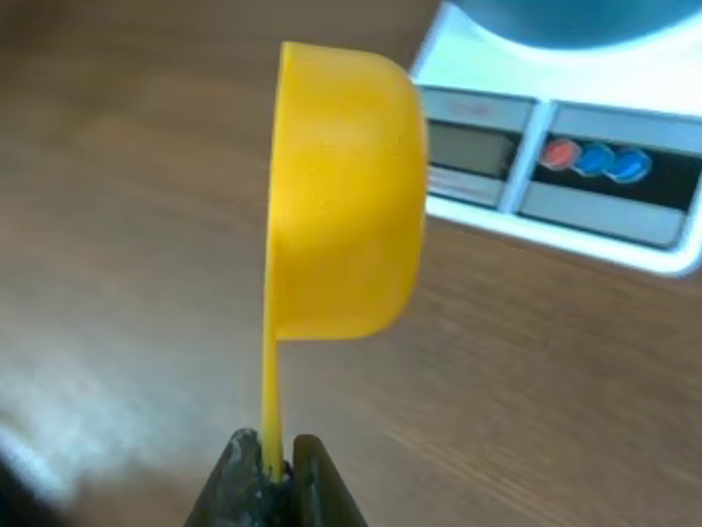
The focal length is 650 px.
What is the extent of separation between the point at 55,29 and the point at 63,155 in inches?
7.21

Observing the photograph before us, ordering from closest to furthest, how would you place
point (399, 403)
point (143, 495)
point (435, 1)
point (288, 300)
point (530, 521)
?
point (288, 300) < point (530, 521) < point (399, 403) < point (143, 495) < point (435, 1)

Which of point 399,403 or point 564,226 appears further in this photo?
point 399,403

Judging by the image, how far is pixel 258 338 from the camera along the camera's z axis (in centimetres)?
37.0

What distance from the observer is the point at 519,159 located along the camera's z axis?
0.30 meters

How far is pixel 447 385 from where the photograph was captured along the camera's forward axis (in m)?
0.30

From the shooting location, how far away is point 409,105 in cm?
11.6

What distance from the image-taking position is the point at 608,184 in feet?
0.93

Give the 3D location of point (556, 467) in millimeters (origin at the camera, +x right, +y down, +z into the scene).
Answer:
(80, 80, 271)

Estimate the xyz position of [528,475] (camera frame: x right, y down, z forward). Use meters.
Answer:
(0.070, 0.084, 0.274)

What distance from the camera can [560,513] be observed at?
0.26 m

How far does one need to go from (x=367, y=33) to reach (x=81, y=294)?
0.869ft

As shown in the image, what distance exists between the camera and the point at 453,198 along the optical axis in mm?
318

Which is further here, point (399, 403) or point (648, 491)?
point (399, 403)

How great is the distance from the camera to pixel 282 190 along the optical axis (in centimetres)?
10.7

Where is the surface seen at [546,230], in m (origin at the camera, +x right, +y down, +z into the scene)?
(0.083, -0.015, 0.291)

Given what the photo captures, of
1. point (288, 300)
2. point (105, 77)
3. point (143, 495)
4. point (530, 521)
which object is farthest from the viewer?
point (105, 77)

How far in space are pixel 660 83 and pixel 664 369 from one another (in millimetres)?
117

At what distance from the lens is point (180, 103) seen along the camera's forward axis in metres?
0.47

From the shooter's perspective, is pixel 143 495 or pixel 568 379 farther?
pixel 143 495

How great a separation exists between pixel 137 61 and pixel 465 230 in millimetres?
343

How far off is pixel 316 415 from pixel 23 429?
0.750 feet

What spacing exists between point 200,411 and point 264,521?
0.30 m
